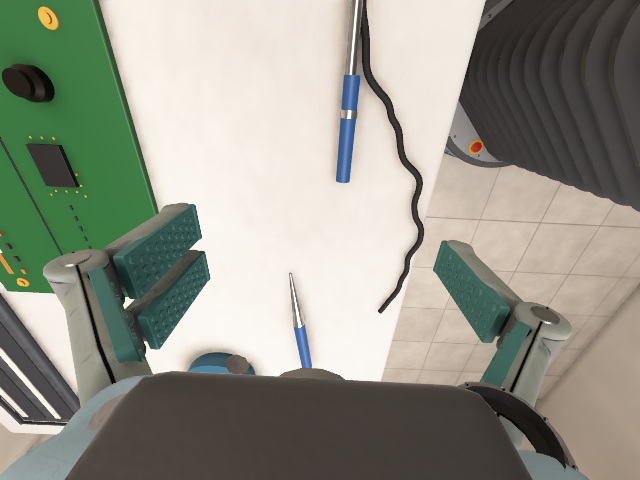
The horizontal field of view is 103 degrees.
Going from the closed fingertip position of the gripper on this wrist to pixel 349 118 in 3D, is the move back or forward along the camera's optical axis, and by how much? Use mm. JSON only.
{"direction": "forward", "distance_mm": 213}

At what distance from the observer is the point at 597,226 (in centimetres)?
126.4

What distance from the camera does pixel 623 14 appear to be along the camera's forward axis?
0.330 metres

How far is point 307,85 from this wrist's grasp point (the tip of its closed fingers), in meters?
0.306

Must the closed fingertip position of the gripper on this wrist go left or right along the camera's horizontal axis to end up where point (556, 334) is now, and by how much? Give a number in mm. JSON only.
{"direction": "right", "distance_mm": 71}

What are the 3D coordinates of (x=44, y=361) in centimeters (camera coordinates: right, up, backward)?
(-69.0, -30.4, -63.9)

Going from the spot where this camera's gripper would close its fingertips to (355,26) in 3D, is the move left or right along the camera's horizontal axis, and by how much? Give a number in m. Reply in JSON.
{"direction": "right", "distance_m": 0.041}

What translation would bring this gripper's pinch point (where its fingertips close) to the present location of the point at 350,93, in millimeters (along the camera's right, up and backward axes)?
(40, 195, -199)

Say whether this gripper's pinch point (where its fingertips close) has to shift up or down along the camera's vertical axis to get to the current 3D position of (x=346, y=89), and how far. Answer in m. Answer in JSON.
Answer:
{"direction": "up", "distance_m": 0.200}

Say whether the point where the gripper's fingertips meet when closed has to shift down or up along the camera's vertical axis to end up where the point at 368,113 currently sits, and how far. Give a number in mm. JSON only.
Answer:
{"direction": "up", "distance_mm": 186}

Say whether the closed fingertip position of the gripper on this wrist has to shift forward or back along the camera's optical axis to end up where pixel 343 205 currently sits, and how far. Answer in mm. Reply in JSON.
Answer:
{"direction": "forward", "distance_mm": 302}

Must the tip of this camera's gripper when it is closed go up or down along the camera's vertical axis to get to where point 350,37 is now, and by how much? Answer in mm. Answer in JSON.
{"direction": "up", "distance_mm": 246}

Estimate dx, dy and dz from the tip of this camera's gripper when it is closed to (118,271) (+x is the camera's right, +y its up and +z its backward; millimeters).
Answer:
(-66, -5, 50)

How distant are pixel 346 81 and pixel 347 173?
4.67 inches

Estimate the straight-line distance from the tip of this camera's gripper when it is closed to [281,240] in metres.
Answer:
0.345

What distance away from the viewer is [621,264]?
1.372 m

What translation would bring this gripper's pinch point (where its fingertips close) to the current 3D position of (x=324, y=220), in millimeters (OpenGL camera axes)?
(8, 39, -316)

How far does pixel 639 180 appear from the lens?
1.417 ft

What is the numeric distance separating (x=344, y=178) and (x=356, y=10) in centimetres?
19.4
